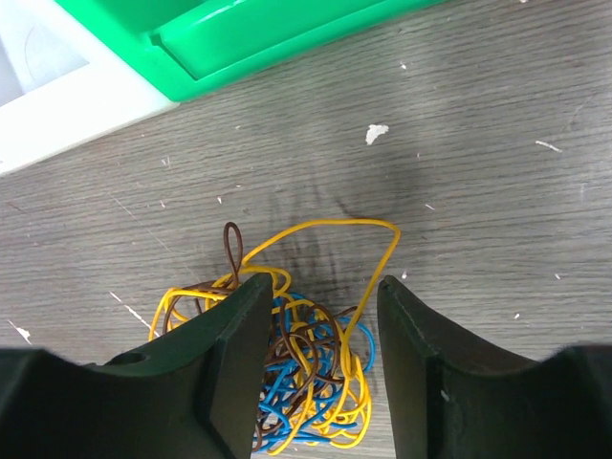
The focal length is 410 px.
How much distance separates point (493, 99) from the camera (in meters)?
0.148

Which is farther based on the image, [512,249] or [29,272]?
[29,272]

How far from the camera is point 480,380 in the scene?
46mm

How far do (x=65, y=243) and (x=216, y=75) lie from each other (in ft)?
0.537

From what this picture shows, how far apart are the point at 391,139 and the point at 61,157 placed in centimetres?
18.2

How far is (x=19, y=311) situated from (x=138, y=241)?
12.7 cm

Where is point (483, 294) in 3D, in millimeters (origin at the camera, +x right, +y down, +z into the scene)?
(75, 27, 169)

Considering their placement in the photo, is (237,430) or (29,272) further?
(29,272)

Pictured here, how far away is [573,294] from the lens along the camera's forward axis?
0.156 meters

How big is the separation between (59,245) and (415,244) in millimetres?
210

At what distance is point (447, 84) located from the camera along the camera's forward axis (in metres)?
0.153

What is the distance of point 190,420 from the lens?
6.4cm

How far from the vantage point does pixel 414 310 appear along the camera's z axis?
0.342 feet

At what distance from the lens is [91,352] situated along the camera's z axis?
27.4 cm

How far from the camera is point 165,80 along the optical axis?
0.151 metres

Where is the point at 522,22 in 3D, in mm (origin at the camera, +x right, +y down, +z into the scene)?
(75, -72, 138)

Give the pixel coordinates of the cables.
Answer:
(314, 367)

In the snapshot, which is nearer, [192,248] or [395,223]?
[395,223]
